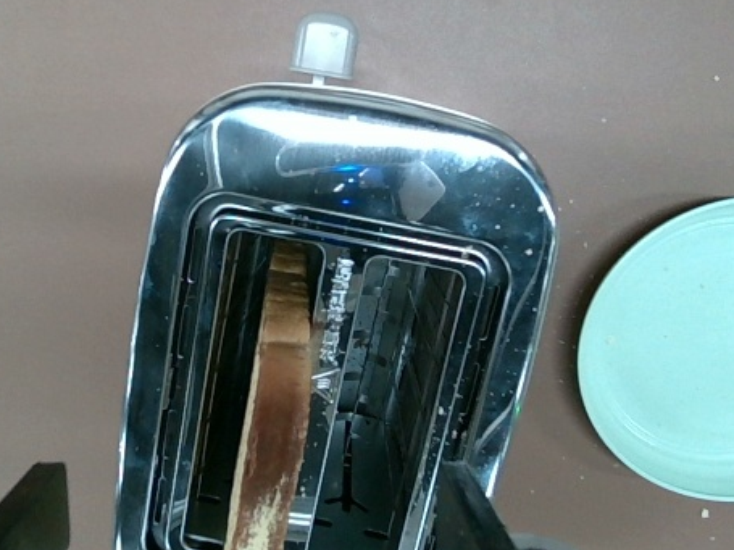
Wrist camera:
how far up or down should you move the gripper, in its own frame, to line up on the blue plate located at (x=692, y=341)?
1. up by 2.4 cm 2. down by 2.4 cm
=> 2.
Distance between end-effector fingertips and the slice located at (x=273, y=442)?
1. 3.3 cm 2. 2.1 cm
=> 1.
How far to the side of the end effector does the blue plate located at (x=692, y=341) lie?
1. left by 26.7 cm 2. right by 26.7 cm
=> 2.
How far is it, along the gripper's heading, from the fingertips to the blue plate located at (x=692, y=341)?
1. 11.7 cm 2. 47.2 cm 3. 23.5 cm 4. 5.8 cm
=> 3.
